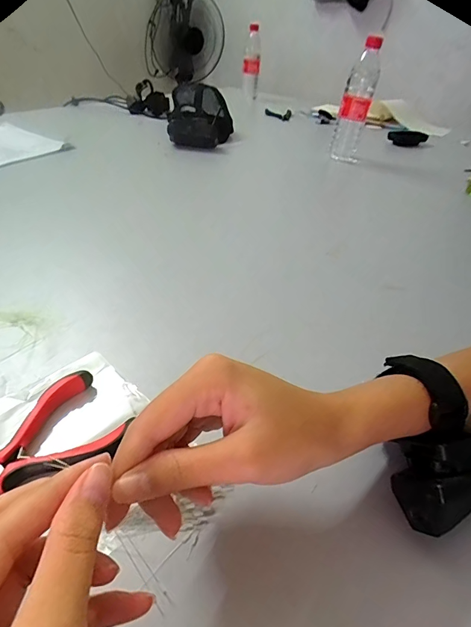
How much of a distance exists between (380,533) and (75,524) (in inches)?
7.01

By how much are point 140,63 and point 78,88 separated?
2.521 ft

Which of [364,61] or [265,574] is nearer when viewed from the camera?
[265,574]

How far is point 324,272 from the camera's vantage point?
1.301 meters

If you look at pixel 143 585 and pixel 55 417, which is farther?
pixel 55 417

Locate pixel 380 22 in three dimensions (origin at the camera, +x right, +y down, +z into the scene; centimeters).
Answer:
(77.1, -154.9, 202.3)

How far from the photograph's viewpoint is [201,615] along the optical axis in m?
0.186

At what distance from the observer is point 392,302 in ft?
4.295

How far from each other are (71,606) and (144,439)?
0.062 metres

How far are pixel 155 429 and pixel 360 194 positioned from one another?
0.958 meters

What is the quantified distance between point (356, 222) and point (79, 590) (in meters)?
1.095

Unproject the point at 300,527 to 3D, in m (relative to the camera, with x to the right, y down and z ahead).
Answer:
(0.038, 0.125, 0.222)

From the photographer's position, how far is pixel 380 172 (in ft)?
2.816

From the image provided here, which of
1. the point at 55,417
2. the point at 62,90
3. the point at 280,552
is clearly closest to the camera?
the point at 280,552

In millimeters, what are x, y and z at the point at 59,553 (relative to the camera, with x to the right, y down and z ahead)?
(-56, 77, 121)

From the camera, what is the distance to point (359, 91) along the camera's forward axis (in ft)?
2.642

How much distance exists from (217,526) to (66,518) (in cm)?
11.1

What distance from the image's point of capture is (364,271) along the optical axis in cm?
123.5

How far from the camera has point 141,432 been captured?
16.5 cm

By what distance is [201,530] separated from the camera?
0.707ft

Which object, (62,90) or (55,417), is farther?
(62,90)

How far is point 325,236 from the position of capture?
3.981ft

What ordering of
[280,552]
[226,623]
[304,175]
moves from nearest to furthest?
1. [226,623]
2. [280,552]
3. [304,175]
